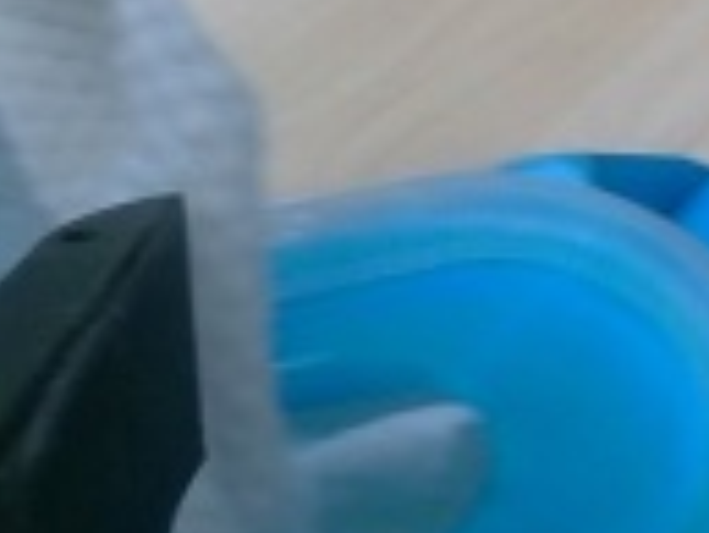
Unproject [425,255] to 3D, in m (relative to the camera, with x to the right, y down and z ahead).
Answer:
(0.009, -0.002, 0.151)

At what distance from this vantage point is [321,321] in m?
0.150

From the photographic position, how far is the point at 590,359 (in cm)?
13.9

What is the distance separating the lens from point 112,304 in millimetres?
84

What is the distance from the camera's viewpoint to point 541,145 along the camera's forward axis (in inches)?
9.72

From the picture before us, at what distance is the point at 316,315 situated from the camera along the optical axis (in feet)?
0.495

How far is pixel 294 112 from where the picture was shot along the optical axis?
0.257 m

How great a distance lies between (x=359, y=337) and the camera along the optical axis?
148 mm

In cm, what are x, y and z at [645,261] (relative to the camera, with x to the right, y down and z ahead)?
(3.6, -0.1, 14.5)

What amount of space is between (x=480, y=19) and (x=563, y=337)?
13.8 centimetres

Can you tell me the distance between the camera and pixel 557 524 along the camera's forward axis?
128 millimetres

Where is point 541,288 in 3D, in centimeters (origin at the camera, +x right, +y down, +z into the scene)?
(2.3, 0.3, 14.6)

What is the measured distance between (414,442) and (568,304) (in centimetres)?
2.6

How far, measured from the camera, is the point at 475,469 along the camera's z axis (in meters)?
0.134

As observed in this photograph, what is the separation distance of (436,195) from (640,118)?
108 millimetres

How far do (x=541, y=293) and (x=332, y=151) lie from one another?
11.3 cm
